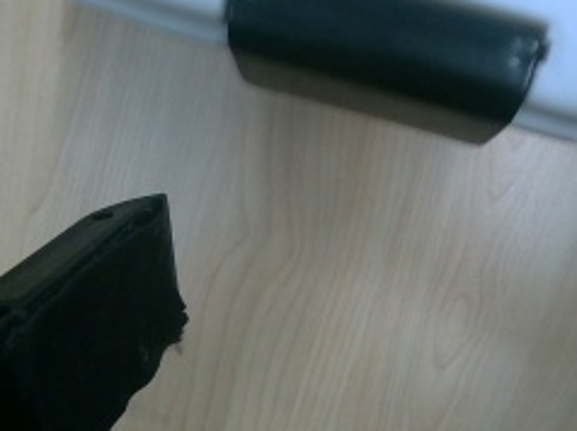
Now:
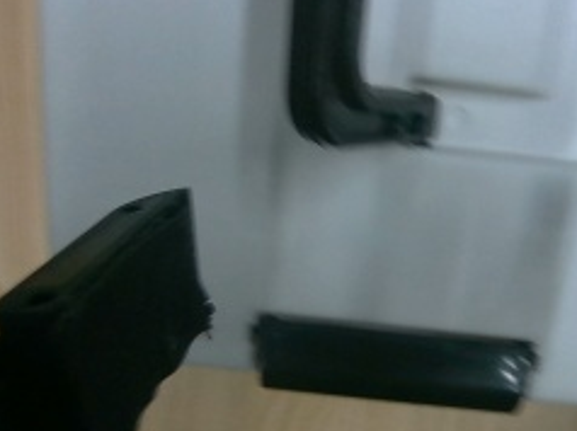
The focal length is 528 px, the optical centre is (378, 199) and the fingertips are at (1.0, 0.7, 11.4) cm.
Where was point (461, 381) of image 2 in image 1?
[464, 63]
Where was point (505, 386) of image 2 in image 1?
[508, 76]
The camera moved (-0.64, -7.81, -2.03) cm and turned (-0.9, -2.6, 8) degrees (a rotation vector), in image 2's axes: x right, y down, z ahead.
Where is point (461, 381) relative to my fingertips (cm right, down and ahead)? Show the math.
Match in image 1: (464, 63)
Lens distortion: small
Without the rotation = (464, 63) rotated by (0.9, 2.6, -8) degrees = (468, 41)
Parallax in y = 41 - 381 = -340 px
Pixels from centre = 41 - 199 = -158 px
Depth = (focal length · move down - pixels from centre · move ahead) / parallax = (528 · (-7.81) - (-158) · (-2.03)) / (-340) = (-4123.68 - 320.74) / (-340) = -4444.42 / (-340) = 13.1 cm
Right of the camera = (x - centre x) · depth / focal length = (461 - 378) · 13.1 / 528 = 2.1 cm
Down from the camera = (y - centre y) · depth / focal length = (381 - 199) · 13.1 / 528 = 4.5 cm
From the fingertips = (right, down, depth) - fingertips = (2.1, 4.5, 13.1) - (1.0, 0.7, 11.4) = (1.1, 3.8, 1.7) cm
Would the fingertips close on that exact spot? no
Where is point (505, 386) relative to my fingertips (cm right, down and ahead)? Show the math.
Match in image 1: (508, 76)
Lens distortion: small
Without the rotation = (508, 76) rotated by (0.9, 2.6, -8) degrees = (515, 47)
Parallax in y = 47 - 386 = -339 px
Pixels from centre = 47 - 199 = -152 px
Depth = (focal length · move down - pixels from centre · move ahead) / parallax = (528 · (-7.81) - (-152) · (-2.03)) / (-339) = (-4123.68 - 308.56) / (-339) = -4432.24 / (-339) = 13.1 cm
Right of the camera = (x - centre x) · depth / focal length = (505 - 378) · 13.1 / 528 = 3.2 cm
Down from the camera = (y - centre y) · depth / focal length = (386 - 199) · 13.1 / 528 = 4.6 cm
From the fingertips = (right, down, depth) - fingertips = (3.2, 4.6, 13.1) - (1.0, 0.7, 11.4) = (2.2, 3.9, 1.7) cm
Would the fingertips close on that exact spot? no
